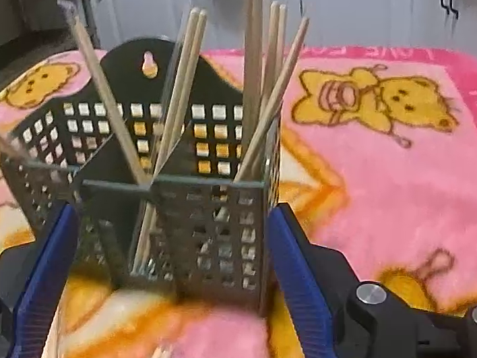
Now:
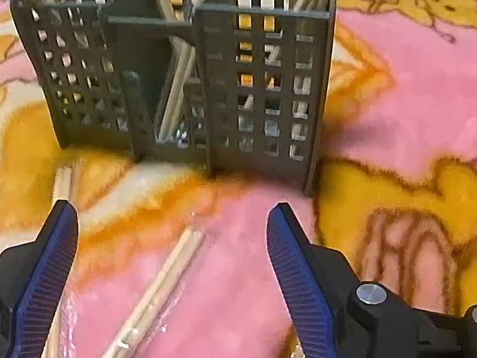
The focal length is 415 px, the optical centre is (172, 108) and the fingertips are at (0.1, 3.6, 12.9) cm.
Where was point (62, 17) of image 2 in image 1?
[44, 175]
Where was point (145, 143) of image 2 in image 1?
[121, 275]
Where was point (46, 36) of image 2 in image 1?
[31, 186]
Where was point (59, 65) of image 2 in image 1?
[43, 208]
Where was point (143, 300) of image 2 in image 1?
out of view
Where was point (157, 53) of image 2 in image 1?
[127, 201]
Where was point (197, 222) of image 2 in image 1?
[166, 343]
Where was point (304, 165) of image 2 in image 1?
[257, 292]
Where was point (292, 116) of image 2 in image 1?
[242, 257]
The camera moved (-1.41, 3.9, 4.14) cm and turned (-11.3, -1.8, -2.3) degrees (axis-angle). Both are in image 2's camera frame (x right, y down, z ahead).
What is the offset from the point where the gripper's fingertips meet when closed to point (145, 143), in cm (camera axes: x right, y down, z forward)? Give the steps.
In image 1: (121, 275)
Lens distortion: too large to triangulate
Estimated depth ≈ 25.5 cm
Right of the camera = (x − centre x) × depth ÷ focal length = (145 − 172) × 25.5 ÷ 415 = -1.7 cm
Down from the camera = (y − centre y) × depth ÷ focal length = (143 − 108) × 25.5 ÷ 415 = 2.2 cm
From the fingertips = (right, down, depth) − fingertips = (-1.7, 2.2, 25.5) − (0.1, 3.6, 12.9) = (-1.8, -1.4, 12.6) cm
Between the fingers? no
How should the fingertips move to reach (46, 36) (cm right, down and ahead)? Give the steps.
In image 1: (31, 186)
Lens distortion: too large to triangulate
Estimated depth ≈ 23.2 cm
Right of the camera ≈ -7.4 cm
Down from the camera ≈ -4.2 cm
From the fingertips = (right, down, depth) − fingertips = (-7.4, -4.2, 23.2) − (0.1, 3.6, 12.9) = (-7.5, -7.8, 10.3) cm
Between the fingers? no
